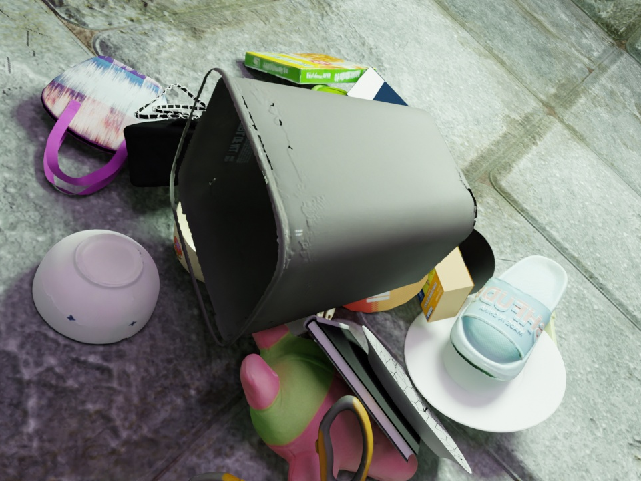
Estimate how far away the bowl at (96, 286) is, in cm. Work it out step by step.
Opposite edges: (32, 286), (160, 286)
Actual span ≈ 12.2 cm
Apparent span = 160 - 32 = 128 px
Focal length ≈ 610 px
Depth = focal length × actual span / apparent span = 610 × 12.2 / 128 = 58.1 cm
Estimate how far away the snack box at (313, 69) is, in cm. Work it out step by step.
Opposite edges: (245, 65), (367, 69)
Actual span ≈ 19.6 cm
Apparent span = √((367 - 245)² + (69 - 65)²) = 122 px
Depth = focal length × actual span / apparent span = 610 × 19.6 / 122 = 98.0 cm
